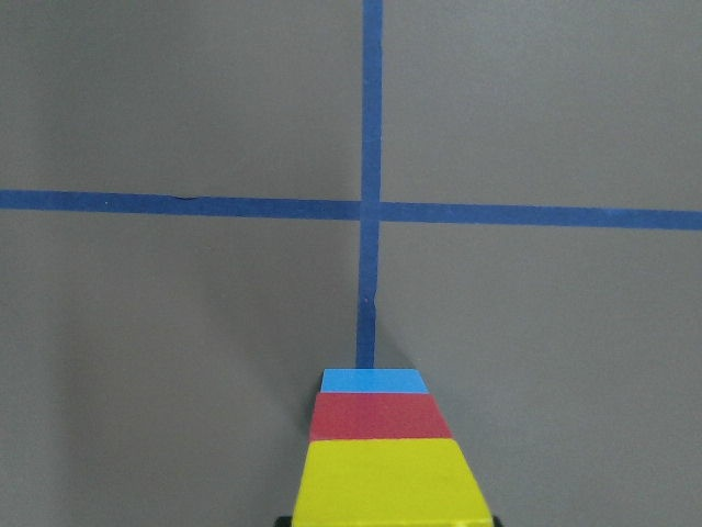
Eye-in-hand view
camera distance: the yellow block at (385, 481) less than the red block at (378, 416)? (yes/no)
Yes
